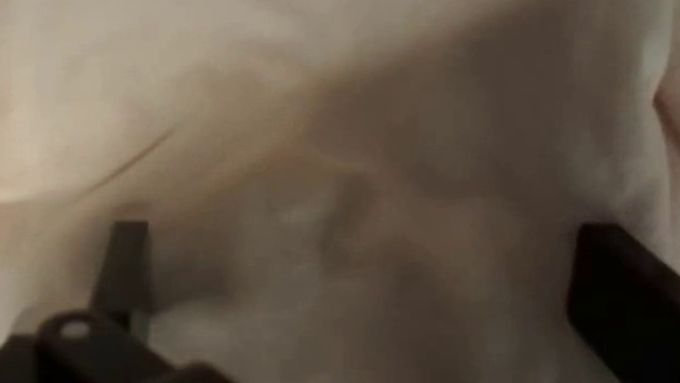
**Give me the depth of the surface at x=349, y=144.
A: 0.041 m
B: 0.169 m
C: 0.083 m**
B

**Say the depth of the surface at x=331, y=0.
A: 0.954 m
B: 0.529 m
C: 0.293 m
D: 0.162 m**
D

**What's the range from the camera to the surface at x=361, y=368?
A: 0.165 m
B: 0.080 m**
A

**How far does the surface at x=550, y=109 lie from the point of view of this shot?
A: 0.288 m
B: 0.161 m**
B

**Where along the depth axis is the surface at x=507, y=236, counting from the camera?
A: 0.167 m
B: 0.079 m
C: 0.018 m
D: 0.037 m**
A

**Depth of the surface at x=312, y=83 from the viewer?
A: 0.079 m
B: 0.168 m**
B

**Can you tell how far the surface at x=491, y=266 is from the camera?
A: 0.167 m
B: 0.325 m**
A

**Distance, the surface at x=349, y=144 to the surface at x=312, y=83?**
0.015 m

